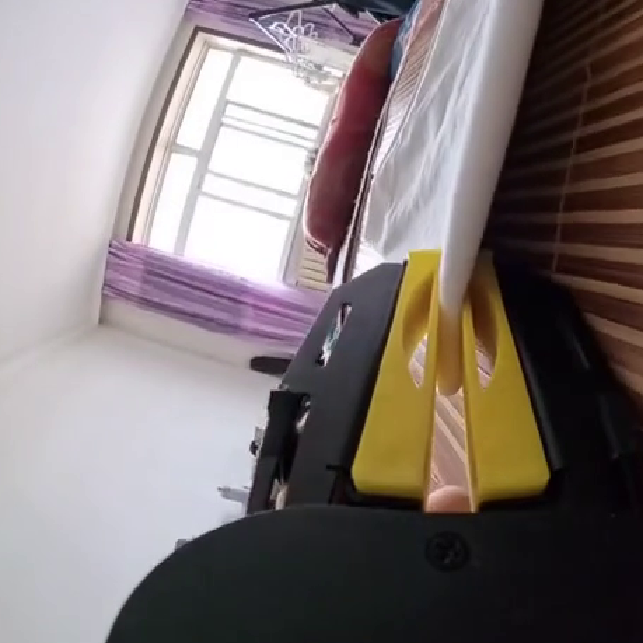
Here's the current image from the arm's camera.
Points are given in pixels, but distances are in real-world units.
The segment joining pixel (226,348) and pixel (280,229) has a length of 5.3 feet.
The segment joining pixel (216,126) and pixel (213,317) has a length of 7.6 feet.
The segment joining pixel (222,45) and pixel (122,216) has a length of 8.1 feet.
From the lens, pixel (216,126) is about 15.2 feet away.
The picture puts pixel (226,348) at a depth of 16.6 feet.
Seen from the camera, pixel (122,216) lies at a depth of 15.5 feet.
As far as I can tell, pixel (280,229) is 16.1 feet from the camera.
